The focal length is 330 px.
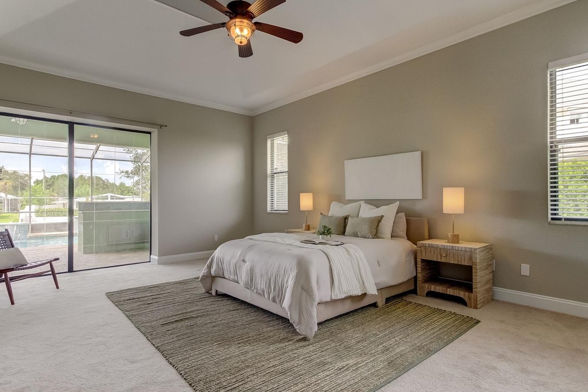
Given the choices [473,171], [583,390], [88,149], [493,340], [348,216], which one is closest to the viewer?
[583,390]

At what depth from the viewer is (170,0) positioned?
342 centimetres

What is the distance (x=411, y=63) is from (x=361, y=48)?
0.72 m

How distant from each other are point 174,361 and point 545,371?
243 centimetres

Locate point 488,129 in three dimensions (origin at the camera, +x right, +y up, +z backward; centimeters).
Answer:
(215, 74, -361)

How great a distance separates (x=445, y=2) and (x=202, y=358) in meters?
3.84

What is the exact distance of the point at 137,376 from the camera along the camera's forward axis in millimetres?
2103

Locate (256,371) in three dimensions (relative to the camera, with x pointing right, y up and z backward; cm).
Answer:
(-24, -113, -213)

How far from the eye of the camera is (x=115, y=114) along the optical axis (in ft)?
17.1

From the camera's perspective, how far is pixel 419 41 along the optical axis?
12.9 feet

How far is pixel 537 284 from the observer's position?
330 centimetres

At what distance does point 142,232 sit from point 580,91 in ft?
20.5

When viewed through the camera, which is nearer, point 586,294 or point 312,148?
point 586,294

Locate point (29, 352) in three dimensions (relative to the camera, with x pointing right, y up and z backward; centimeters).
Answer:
(-196, -116, -243)

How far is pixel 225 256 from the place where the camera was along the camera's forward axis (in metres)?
3.57

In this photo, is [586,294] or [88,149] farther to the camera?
[88,149]

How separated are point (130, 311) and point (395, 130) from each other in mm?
3853

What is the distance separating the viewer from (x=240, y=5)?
2.53 m

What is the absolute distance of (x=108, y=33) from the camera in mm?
3912

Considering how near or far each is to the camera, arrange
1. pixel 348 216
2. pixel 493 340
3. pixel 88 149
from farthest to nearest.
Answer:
pixel 88 149 > pixel 348 216 > pixel 493 340

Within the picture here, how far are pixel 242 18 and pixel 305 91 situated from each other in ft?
10.6

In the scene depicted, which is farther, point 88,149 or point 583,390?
point 88,149

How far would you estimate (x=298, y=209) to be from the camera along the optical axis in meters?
5.97
